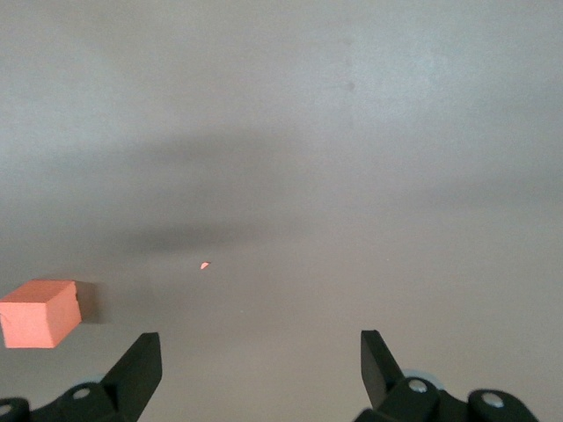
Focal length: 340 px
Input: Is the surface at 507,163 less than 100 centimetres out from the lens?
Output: yes
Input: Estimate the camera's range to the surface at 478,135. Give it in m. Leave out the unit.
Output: 0.403
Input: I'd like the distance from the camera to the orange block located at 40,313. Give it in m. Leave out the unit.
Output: 0.409
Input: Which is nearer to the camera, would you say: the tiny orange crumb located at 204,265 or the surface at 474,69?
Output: surface at 474,69
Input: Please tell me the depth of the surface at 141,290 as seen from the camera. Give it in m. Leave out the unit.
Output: 0.463
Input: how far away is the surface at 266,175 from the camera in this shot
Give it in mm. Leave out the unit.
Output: 417
